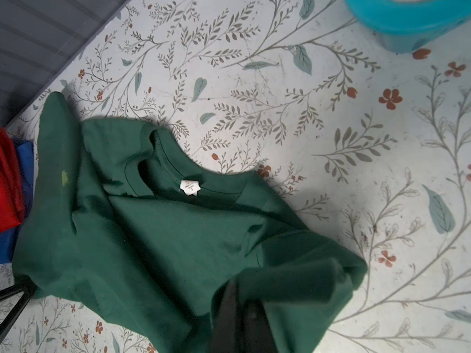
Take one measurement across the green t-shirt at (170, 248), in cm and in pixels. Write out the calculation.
Actual size ≈ 21.4 cm
Edges: (126, 327), (214, 173)
Size in the image = √((214 − 126)² + (327 − 173)²) = 177 px
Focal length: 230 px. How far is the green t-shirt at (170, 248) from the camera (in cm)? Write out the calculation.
Distance = focal length × actual size / size in the image = 230 × 21.4 / 177 = 27.8 cm
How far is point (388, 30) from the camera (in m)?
0.11
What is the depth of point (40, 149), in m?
0.42
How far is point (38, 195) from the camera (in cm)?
39.7
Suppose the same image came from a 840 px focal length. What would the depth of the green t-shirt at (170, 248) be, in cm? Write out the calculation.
Distance = focal length × actual size / size in the image = 840 × 21.4 / 177 = 101.6 cm
